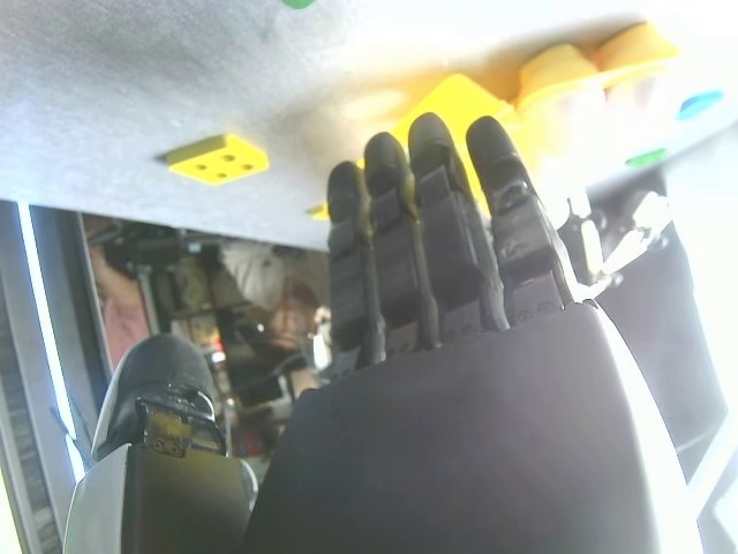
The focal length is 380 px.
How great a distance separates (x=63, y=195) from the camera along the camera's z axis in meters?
0.21

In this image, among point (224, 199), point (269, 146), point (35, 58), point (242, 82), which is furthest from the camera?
point (224, 199)

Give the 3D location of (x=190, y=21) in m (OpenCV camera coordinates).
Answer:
(-0.065, -0.088, 0.120)

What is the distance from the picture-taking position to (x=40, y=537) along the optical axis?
29.6 centimetres

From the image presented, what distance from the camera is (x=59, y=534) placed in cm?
30.6

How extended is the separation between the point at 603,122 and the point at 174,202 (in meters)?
0.26

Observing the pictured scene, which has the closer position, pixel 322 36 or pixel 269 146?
pixel 322 36

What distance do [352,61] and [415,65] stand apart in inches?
1.18

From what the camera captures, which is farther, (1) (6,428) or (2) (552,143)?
(1) (6,428)

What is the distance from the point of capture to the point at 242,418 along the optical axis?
3.589 ft

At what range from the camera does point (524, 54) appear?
18.1 centimetres

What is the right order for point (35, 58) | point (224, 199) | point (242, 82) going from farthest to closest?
point (224, 199) → point (242, 82) → point (35, 58)

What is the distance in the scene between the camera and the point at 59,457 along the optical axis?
0.32 meters

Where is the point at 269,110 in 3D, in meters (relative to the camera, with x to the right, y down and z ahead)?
(-0.059, -0.087, 0.179)

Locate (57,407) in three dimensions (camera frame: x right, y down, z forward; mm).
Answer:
(-294, 98, 325)

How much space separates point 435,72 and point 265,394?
106.9cm

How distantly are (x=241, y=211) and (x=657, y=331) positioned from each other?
591 millimetres

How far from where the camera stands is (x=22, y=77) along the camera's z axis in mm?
124

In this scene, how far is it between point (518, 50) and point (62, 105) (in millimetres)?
192

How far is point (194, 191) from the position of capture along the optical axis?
25.0 cm

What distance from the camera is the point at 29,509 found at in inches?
11.55

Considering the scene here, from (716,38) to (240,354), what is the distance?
1.11 metres

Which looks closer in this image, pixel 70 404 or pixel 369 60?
pixel 369 60
